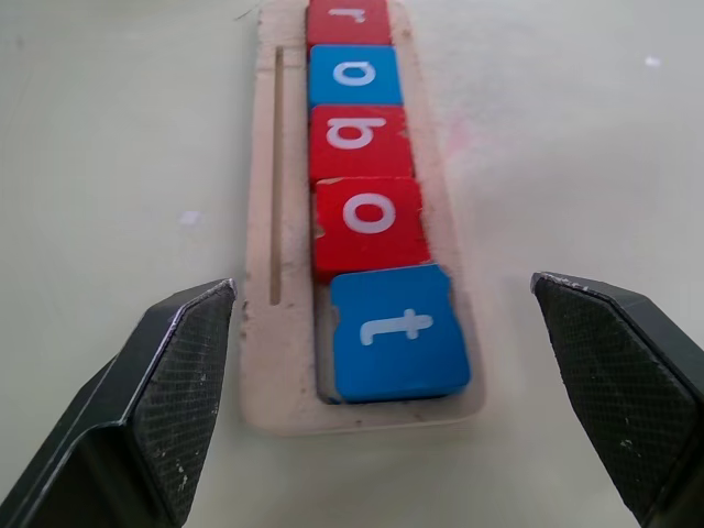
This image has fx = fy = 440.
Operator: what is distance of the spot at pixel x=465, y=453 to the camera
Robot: about 97 mm
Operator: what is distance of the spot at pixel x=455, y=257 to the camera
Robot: about 122 mm
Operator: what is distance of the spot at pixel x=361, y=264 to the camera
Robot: about 113 mm
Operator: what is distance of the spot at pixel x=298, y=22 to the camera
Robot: about 170 mm
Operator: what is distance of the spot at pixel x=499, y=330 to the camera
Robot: about 112 mm
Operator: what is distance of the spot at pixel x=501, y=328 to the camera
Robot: about 112 mm
